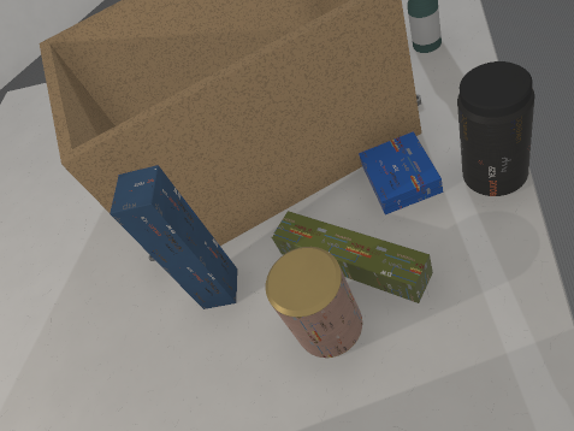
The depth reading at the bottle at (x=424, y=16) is 732 millimetres.
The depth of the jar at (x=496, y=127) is 508 millimetres.
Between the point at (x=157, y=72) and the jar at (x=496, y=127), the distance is 481 millimetres.
